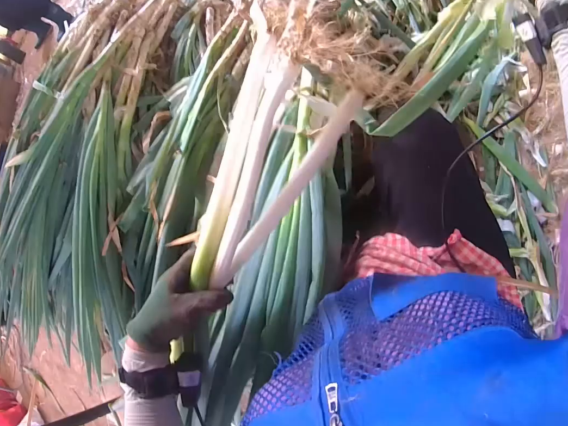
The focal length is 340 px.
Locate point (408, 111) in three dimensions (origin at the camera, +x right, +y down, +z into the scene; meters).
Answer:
(0.178, -0.142, 0.436)

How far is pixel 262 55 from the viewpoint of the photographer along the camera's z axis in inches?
13.71

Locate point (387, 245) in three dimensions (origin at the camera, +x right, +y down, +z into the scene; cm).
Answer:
(16.5, 5.2, 51.4)

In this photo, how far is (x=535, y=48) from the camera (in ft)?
0.953

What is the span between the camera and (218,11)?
0.883m

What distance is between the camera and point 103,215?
675 millimetres

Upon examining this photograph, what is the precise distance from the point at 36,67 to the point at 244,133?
2629 millimetres

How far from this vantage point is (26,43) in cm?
197.1

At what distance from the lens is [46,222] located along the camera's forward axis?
0.677 metres

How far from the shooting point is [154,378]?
0.342 m

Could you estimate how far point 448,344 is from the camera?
22.2 centimetres

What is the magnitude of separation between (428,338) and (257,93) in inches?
11.74

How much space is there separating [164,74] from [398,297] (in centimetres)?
87.2

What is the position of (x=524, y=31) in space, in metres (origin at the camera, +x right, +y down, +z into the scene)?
(0.309, -0.221, 0.294)

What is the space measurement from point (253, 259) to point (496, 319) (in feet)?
1.153

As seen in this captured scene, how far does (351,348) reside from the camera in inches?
10.91

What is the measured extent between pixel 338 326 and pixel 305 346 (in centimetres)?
4.2
